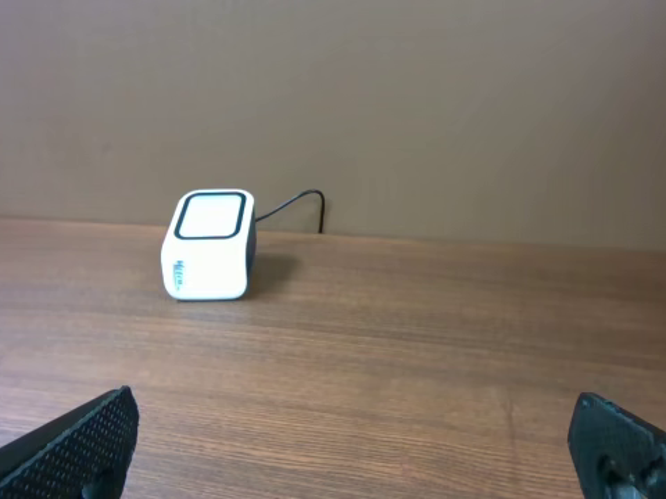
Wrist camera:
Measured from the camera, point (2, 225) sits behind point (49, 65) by 95 mm.
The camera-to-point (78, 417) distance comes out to 79 mm.
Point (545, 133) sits 538 mm from the camera.
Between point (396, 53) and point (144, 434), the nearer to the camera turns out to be point (144, 434).
